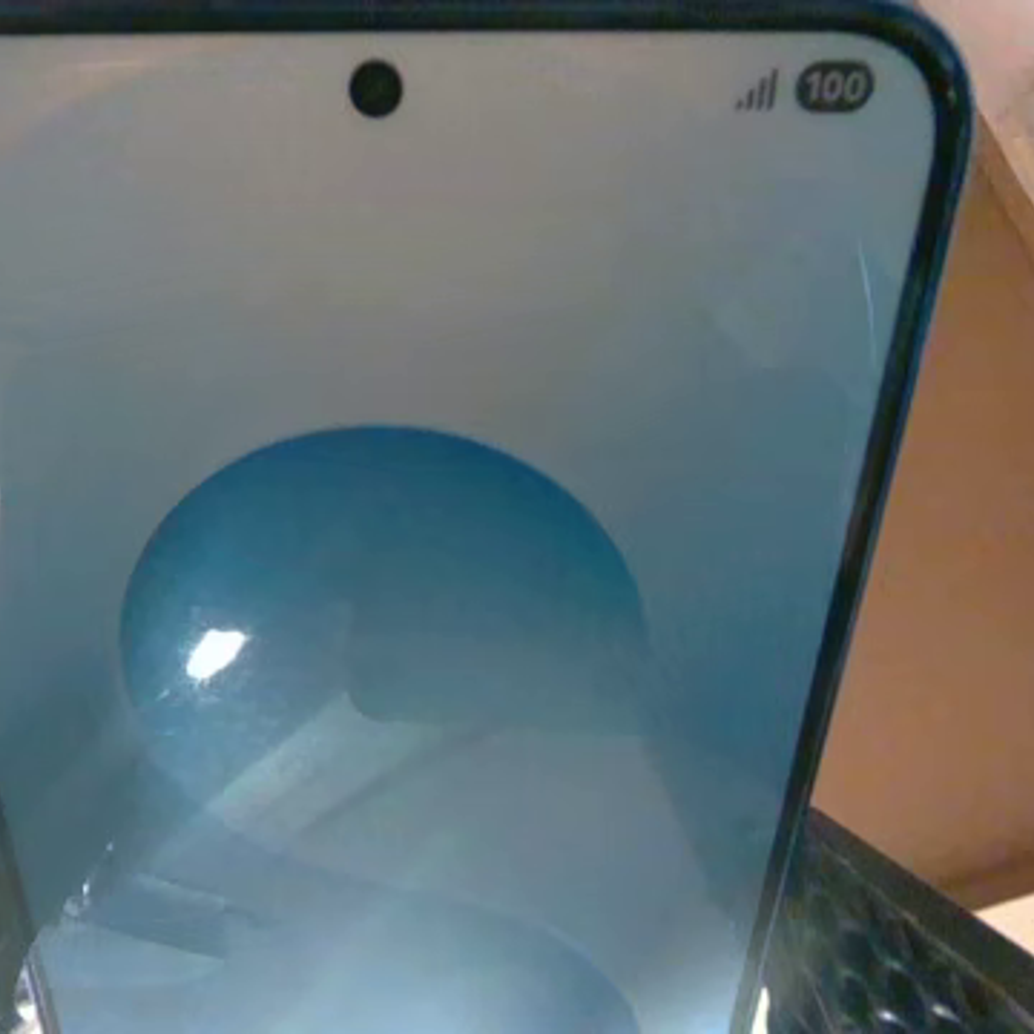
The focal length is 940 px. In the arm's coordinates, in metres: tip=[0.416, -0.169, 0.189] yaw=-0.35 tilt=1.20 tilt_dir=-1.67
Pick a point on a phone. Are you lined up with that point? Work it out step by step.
Phone: pixel (392, 311)
Where the gripper would land if it went straight down: (400, 848)
Error right in the picture ≈ 0.026 m
Error up in the picture ≈ 0.032 m
Picture right, in the arm's axes = (cos(yaw), sin(yaw)) = (cos(-0.35), sin(-0.35)) = (0.939, -0.343)
Picture up, in the arm's axes = (-sin(yaw), cos(yaw)) = (0.343, 0.939)
Move = error right × picture right + error up × picture up = 0.026 × (0.939, -0.343) + 0.032 × (0.343, 0.939) = (0.035, 0.021) m
Goal = tip + move = (0.416, -0.169) + (0.035, 0.021) = (0.451, -0.148) m
Distance to move = √(0.035² + 0.021²) = 0.041 m
Lined up (within 0.02 m)? 0.041 ≥ 0.02, so no
